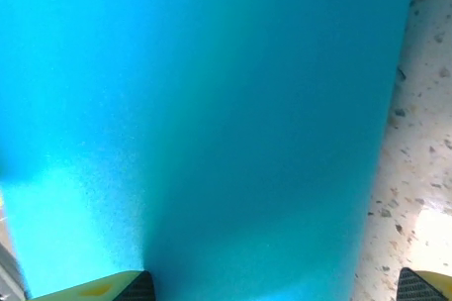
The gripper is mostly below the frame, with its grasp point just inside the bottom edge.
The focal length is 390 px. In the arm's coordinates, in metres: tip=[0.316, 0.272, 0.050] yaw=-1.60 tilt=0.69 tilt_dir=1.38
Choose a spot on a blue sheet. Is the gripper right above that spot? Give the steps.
Blue sheet: at (182, 64)
Going straight down, the gripper lands at: (279, 287)
Error right in the image ≈ -0.014 m
Error up in the image ≈ 0.055 m
Image right, in the arm's axes = (cos(yaw), sin(yaw)) = (cos(-1.60), sin(-1.60)) = (-0.029, -1.000)
Image up, in the arm's axes = (-sin(yaw), cos(yaw)) = (1.000, -0.029)
Move = error right · image right + error up · image up = -0.014 · (-0.029, -1.000) + 0.055 · (1.000, -0.029) = (0.055, 0.012) m
New position = tip + move = (0.316, 0.272) + (0.055, 0.012) = (0.371, 0.284) m
Length of the move = √(0.055² + 0.012²) = 0.056 m
Lined up (within 0.02 m)? 0.056 ≥ 0.02, so no
